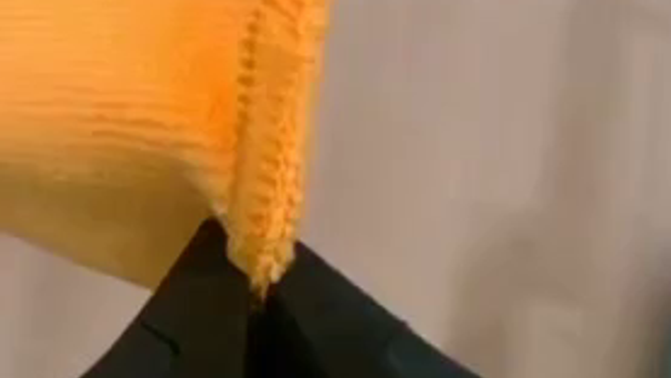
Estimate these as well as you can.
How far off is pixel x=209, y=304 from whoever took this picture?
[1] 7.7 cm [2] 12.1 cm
1
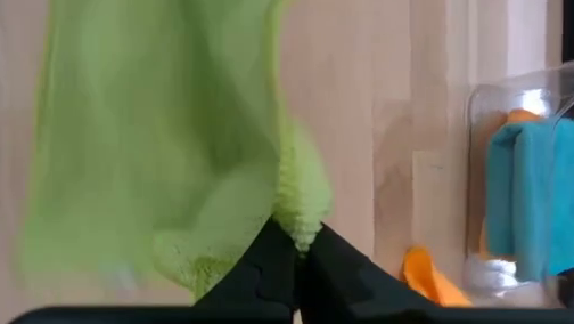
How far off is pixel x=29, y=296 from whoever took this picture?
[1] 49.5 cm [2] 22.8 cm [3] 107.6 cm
2
